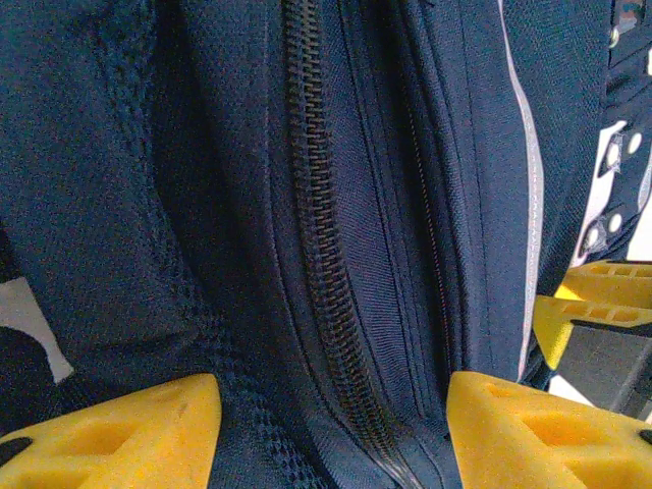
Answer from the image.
Input: In the hand cam, gripper up or down to aim squarely at the zipper at x=317, y=256?
[1] up
[2] down
Output: [1] up
Input: How far ahead along the tool axis is the zipper at x=317, y=256 from the TCP? Report lengths in inches.
Output: 0.5 inches
